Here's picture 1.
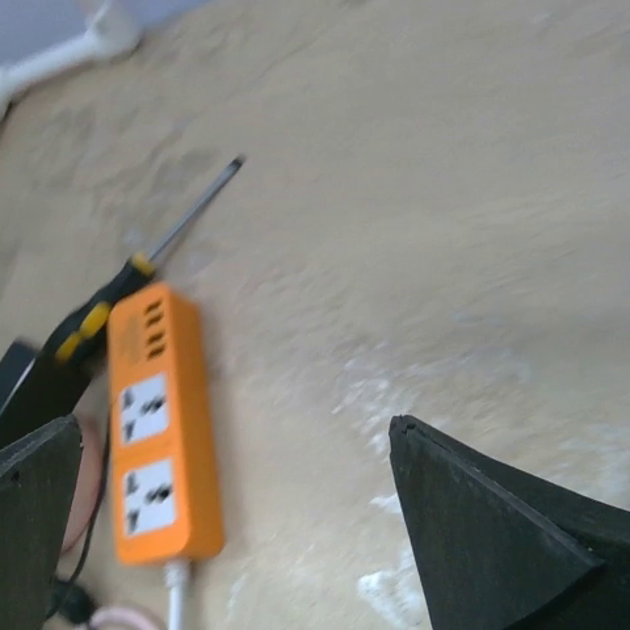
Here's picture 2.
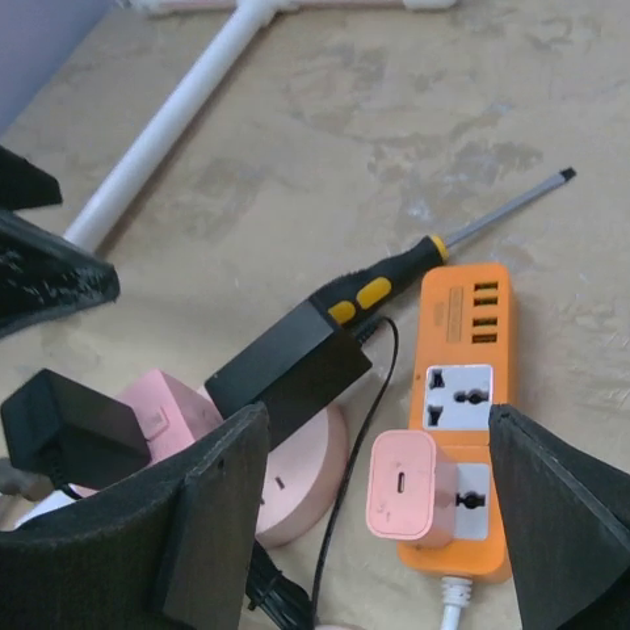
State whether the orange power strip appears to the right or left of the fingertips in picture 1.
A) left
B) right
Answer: A
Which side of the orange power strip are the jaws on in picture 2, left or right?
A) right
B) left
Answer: B
